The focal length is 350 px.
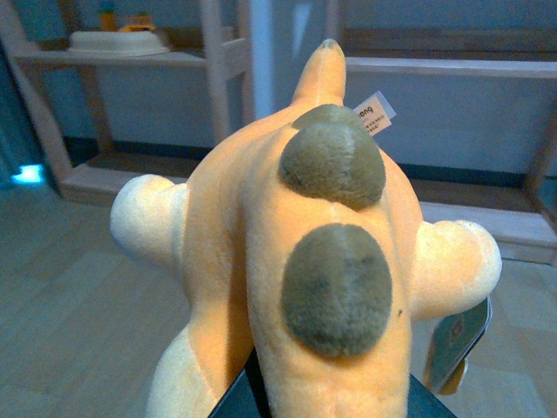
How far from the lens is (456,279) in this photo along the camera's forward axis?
0.446 feet

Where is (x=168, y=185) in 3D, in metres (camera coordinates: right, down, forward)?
(-0.048, -0.012, 0.150)

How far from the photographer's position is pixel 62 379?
0.661m

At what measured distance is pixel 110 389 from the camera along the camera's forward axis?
0.642 metres

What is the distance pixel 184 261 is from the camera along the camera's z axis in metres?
0.125

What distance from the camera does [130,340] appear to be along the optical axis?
2.412 feet

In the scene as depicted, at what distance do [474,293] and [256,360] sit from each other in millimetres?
107

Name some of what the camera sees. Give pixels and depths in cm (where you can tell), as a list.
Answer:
- orange plush animal [296, 262]: 6.2 cm
- white label [374, 112]

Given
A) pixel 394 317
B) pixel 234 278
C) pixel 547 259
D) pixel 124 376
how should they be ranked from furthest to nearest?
pixel 547 259 > pixel 124 376 > pixel 234 278 > pixel 394 317

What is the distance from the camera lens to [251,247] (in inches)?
2.79

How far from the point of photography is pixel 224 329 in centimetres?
11.1

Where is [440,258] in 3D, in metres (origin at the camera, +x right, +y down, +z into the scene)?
(0.064, 0.018, 0.136)

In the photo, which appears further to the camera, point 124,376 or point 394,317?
point 124,376

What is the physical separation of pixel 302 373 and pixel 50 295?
97.5 centimetres

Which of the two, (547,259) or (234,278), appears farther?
(547,259)

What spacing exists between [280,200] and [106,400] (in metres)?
0.727

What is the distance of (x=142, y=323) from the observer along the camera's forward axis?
76.9 centimetres

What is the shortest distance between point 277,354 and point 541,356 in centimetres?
86.6
